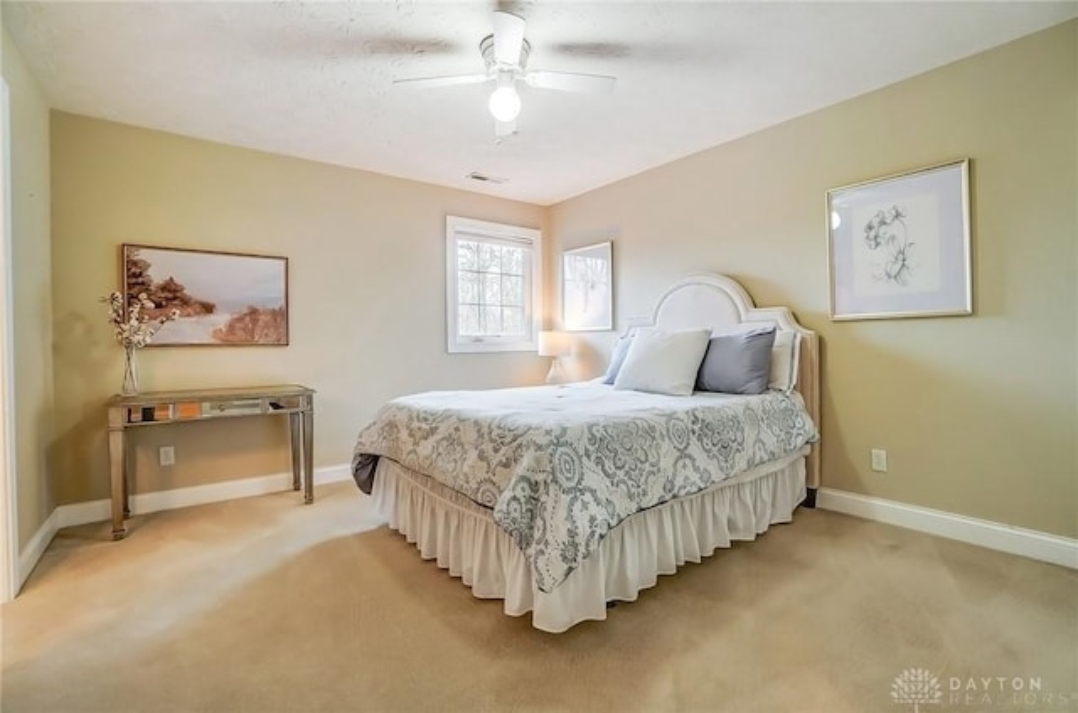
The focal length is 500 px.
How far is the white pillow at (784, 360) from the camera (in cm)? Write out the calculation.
Edges: (787, 330), (782, 391)
True span: about 37.7 cm
Span in the image = sqrt((787 - 782)^2 + (391 - 330)^2) = 61 px
Depth = focal length * true span / span in the image = 500 * 37.7 / 61 = 309.0 cm
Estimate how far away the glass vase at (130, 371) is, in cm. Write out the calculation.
Edges: (130, 348), (129, 395)
True span: about 29.0 cm
Span in the image = sqrt((130 - 129)^2 + (395 - 348)^2) = 47 px
Depth = focal length * true span / span in the image = 500 * 29.0 / 47 = 308.5 cm
